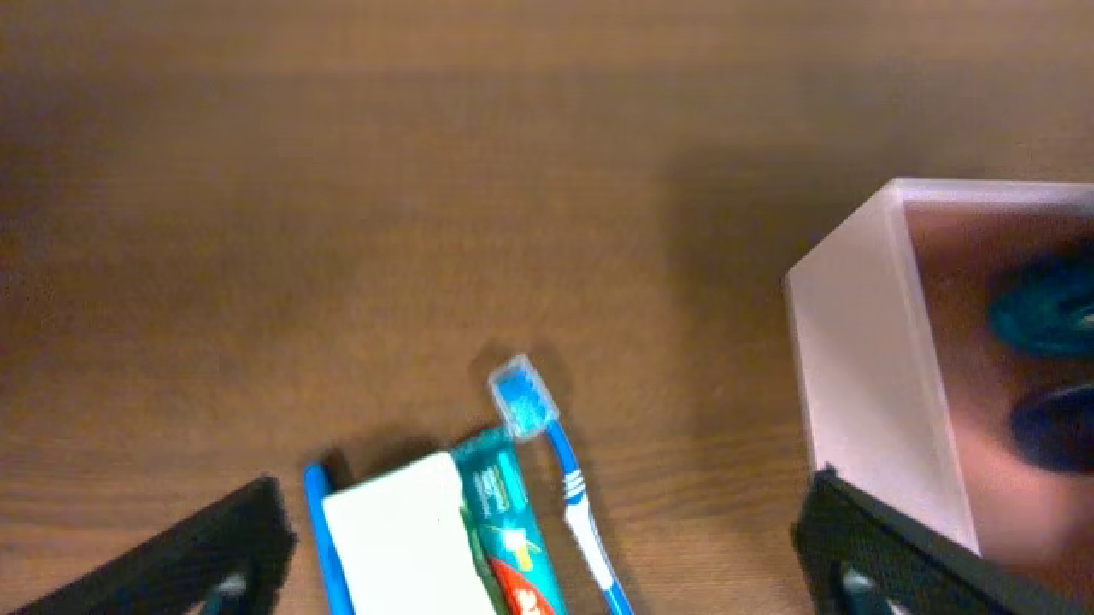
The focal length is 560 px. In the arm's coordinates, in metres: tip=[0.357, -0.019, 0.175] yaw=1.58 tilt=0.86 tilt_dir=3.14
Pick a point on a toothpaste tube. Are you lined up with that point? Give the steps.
Toothpaste tube: pixel (496, 494)
Where the gripper would land if it went straight down: (536, 528)
Offset right in the picture ≈ -0.019 m
Offset up in the picture ≈ 0.014 m
Picture right, in the arm's axes = (cos(yaw), sin(yaw)) = (cos(1.58), sin(1.58)) = (-0.009, 1.000)
Picture up, in the arm's axes = (-sin(yaw), cos(yaw)) = (-1.000, -0.009)
Move = offset right × picture right + offset up × picture up = -0.019 × (-0.009, 1.000) + 0.014 × (-1.000, -0.009) = (-0.014, -0.019) m
New position = tip + move = (0.357, -0.019) + (-0.014, -0.019) = (0.343, -0.038) m
Length of the move = √((-0.014)² + (-0.019)²) = 0.024 m
Lined up (within 0.02 m)? 0.024 ≥ 0.02, so no
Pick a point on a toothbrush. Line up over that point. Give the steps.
Toothbrush: pixel (518, 390)
Where the gripper would land if it went straight down: (536, 528)
Offset right in the picture ≈ -0.010 m
Offset up in the picture ≈ 0.062 m
Picture right, in the arm's axes = (cos(yaw), sin(yaw)) = (cos(1.58), sin(1.58)) = (-0.009, 1.000)
Picture up, in the arm's axes = (-sin(yaw), cos(yaw)) = (-1.000, -0.009)
Move = offset right × picture right + offset up × picture up = -0.010 × (-0.009, 1.000) + 0.062 × (-1.000, -0.009) = (-0.062, -0.011) m
New position = tip + move = (0.357, -0.019) + (-0.062, -0.011) = (0.295, -0.030) m
Length of the move = √((-0.062)² + (-0.011)²) = 0.063 m
Lined up already (within 0.02 m)? 0.063 ≥ 0.02, so no
